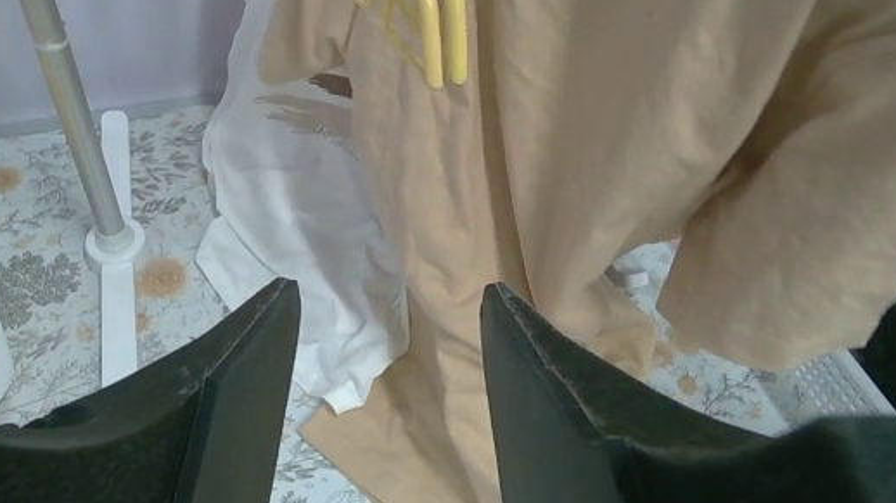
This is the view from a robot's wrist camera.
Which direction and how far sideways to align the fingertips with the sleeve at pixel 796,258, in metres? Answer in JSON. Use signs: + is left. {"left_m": -0.233}
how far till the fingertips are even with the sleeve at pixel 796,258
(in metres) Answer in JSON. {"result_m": 0.143}
